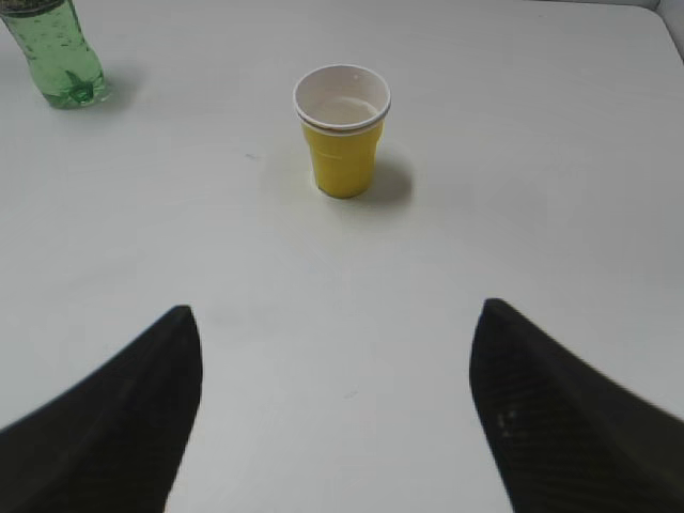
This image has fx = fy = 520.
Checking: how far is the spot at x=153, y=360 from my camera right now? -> 9.1 centimetres
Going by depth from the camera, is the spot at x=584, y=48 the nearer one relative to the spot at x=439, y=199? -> nope
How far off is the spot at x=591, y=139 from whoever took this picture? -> 45.6 centimetres
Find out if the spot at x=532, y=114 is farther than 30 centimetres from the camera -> yep
